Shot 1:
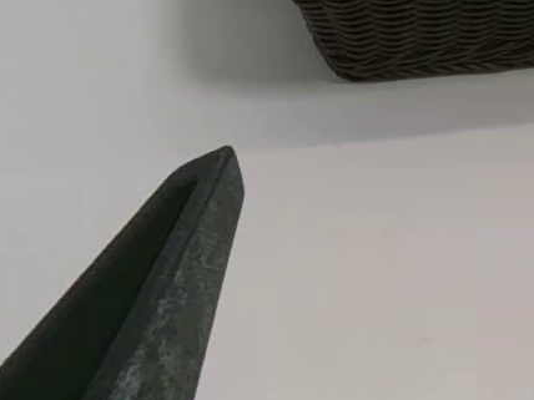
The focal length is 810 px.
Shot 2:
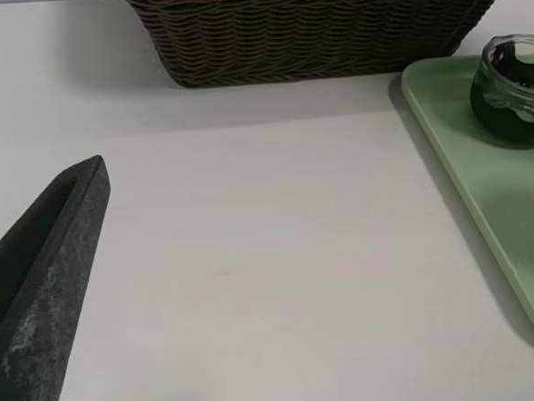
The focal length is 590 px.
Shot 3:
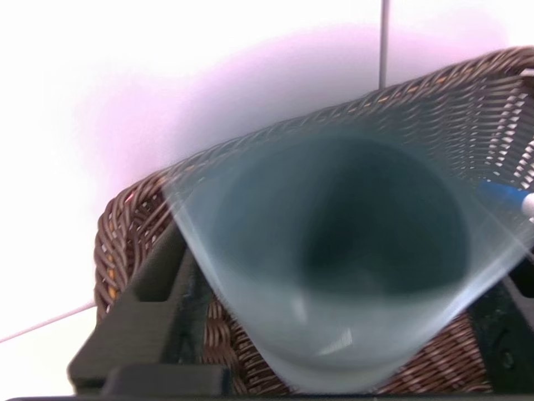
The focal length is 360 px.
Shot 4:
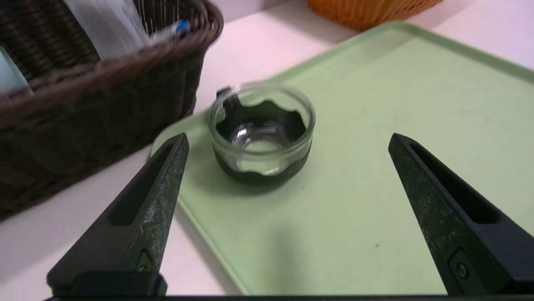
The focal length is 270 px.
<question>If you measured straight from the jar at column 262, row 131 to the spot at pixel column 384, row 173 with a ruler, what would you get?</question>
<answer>~10.2cm</answer>
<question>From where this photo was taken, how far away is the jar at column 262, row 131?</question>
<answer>~21.8cm</answer>
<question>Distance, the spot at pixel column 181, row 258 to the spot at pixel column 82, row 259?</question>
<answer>~11.6cm</answer>
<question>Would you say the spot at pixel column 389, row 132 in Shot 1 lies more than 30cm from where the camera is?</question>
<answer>yes</answer>
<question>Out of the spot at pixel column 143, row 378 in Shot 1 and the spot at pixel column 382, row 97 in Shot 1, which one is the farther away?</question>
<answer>the spot at pixel column 382, row 97 in Shot 1</answer>
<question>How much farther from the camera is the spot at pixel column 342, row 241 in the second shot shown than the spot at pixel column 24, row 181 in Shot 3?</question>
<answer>15.2cm</answer>
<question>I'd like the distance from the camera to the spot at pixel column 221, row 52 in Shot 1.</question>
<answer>~48.3cm</answer>
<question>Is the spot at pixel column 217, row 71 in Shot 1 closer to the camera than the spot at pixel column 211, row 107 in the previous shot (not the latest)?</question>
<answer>no</answer>
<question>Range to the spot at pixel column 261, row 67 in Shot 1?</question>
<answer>~46.6cm</answer>
